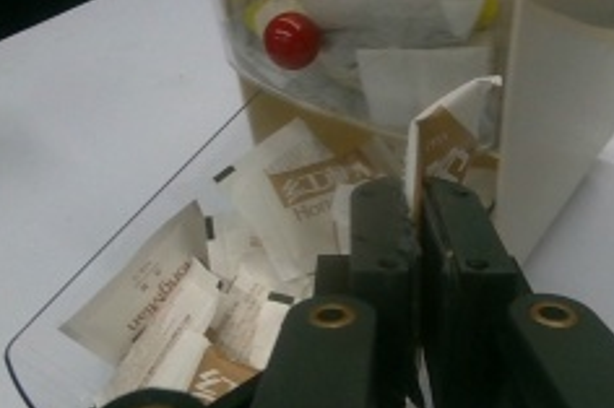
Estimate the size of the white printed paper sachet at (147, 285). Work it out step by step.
Actual size ≈ 6.1 cm
Edges: (87, 347), (203, 228)
Size in the image = √((203 - 87)² + (347 - 228)²) = 166 px
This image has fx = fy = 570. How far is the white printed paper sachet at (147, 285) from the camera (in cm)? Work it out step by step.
Distance from the camera = focal length × actual size / size in the image = 570 × 6.1 / 166 = 20.9 cm
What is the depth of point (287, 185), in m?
0.229
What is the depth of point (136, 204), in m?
0.332
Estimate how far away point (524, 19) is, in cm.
14.9
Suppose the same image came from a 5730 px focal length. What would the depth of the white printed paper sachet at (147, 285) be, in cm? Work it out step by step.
Distance from the camera = focal length × actual size / size in the image = 5730 × 6.1 / 166 = 210.6 cm
